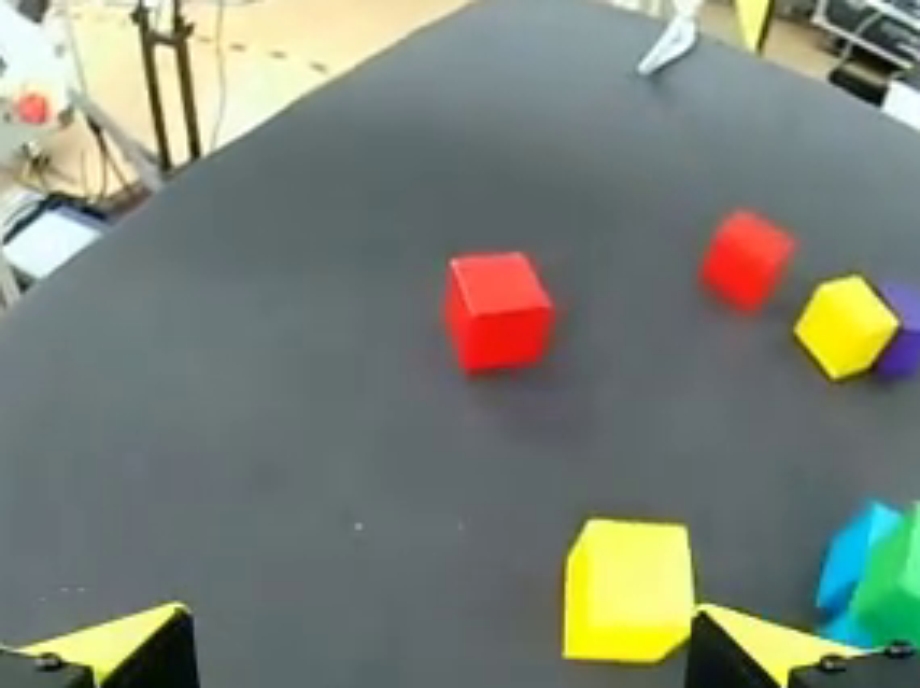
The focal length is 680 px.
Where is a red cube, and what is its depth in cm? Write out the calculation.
Location: (498, 311)
Opposite edges: (490, 256), (507, 368)
Span in pixels = sqrt((507 - 490)**2 + (368 - 256)**2) = 113 px
Real span ~ 4.2 cm
Distance = focal length * real span / span in pixels = 680 * 4.2 / 113 = 25.3 cm
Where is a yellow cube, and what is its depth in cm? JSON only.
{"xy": [627, 570], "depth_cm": 17.3}
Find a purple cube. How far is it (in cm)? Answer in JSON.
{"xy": [915, 344], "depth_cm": 26.5}
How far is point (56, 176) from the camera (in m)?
1.617
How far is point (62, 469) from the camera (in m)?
0.205
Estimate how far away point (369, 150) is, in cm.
34.8
